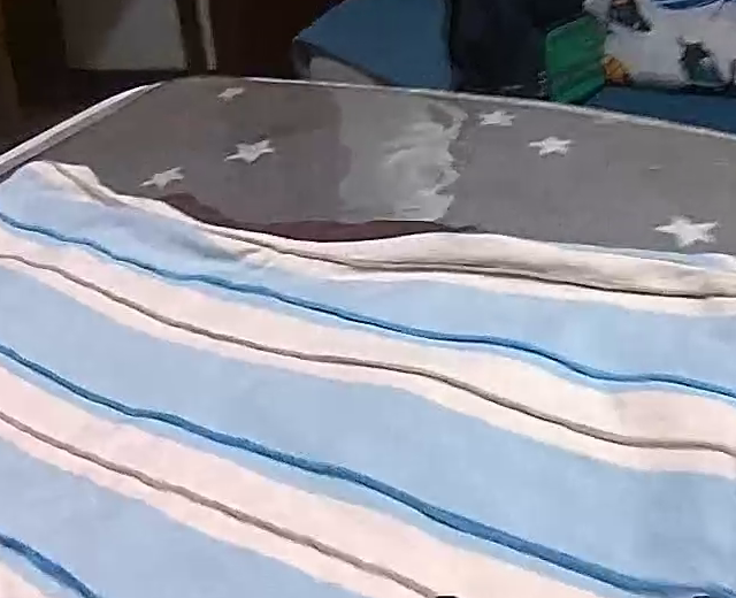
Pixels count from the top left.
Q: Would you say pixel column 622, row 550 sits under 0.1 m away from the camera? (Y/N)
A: N
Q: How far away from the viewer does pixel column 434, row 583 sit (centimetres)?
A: 19.4 cm
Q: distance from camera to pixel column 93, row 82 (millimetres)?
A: 2963 mm
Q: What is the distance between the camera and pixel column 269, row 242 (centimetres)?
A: 33.8 cm
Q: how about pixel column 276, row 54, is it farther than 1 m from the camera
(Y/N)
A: Y
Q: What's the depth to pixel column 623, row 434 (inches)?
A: 8.6 in
